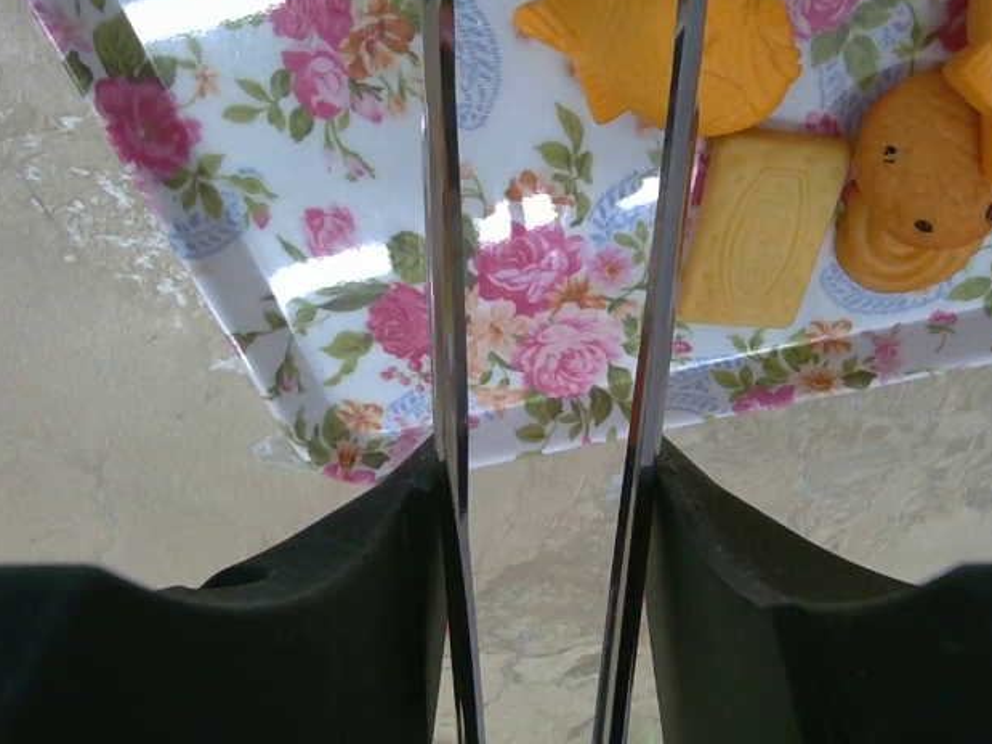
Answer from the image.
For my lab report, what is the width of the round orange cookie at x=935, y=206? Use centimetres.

3.0 centimetres

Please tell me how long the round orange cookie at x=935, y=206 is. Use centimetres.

That's around 4.2 centimetres.

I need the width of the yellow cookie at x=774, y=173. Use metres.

About 0.035 metres across.

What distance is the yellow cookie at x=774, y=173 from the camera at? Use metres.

I'd estimate 0.175 metres.

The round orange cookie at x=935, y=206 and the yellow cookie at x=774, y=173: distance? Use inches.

The distance is about 1.5 inches.

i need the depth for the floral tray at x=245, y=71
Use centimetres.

About 16.7 centimetres from the camera.

